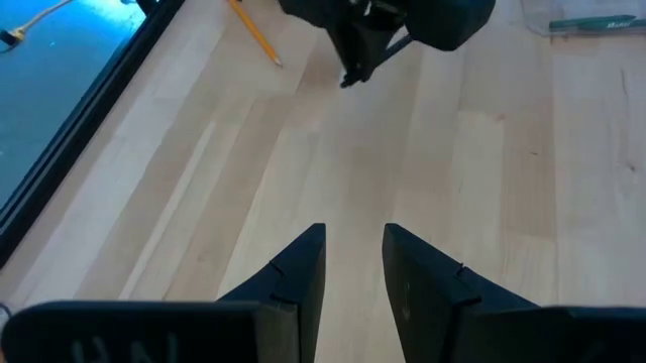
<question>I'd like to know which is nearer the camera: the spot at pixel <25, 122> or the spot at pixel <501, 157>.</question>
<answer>Closer: the spot at pixel <501, 157></answer>
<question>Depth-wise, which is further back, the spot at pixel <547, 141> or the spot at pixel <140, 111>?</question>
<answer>That's the spot at pixel <140, 111>.</answer>
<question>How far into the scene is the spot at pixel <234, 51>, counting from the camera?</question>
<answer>The camera is 0.448 metres from the spot at pixel <234, 51>.</answer>
